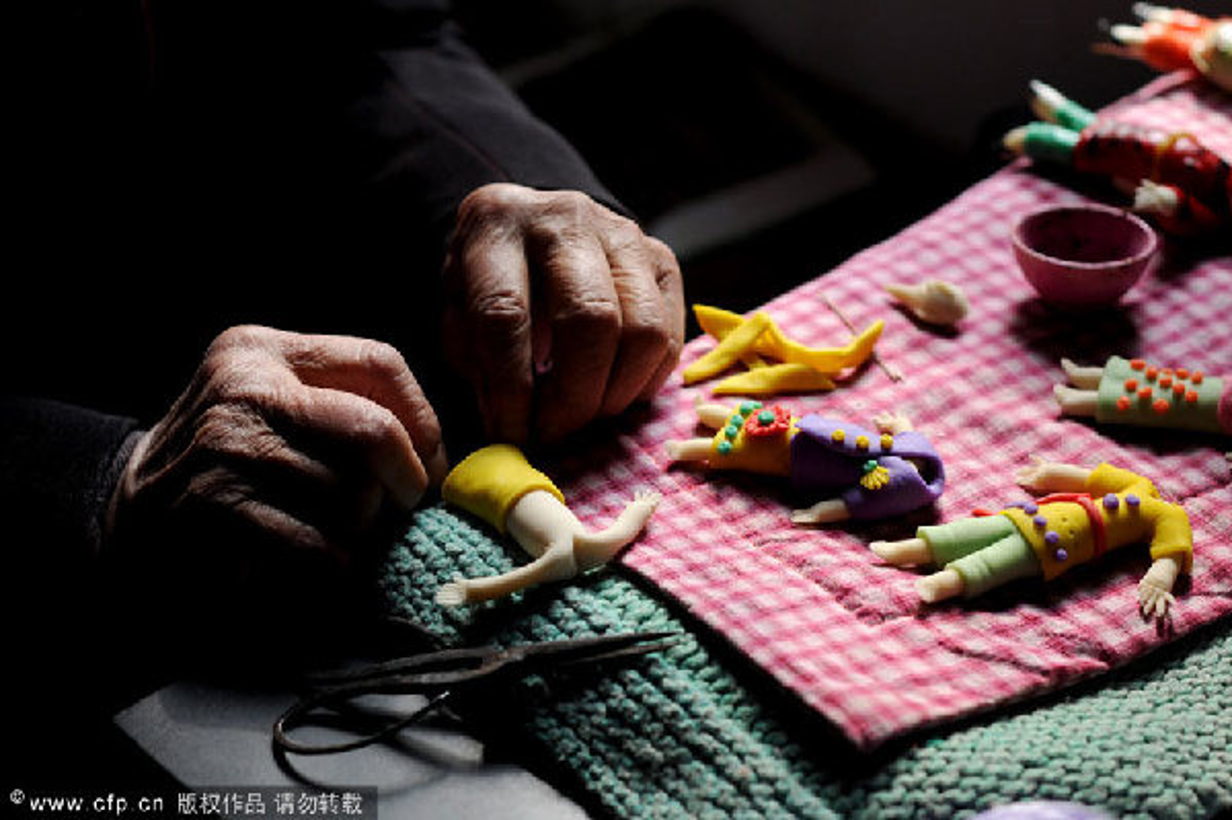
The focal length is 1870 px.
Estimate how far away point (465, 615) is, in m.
0.747
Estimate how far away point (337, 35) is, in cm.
105.6
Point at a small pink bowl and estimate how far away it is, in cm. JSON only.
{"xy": [1083, 253], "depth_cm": 90.6}
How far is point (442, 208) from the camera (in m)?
0.947
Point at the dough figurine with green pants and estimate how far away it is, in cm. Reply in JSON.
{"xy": [1056, 537], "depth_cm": 73.8}
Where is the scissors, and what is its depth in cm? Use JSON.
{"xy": [446, 681], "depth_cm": 70.7}
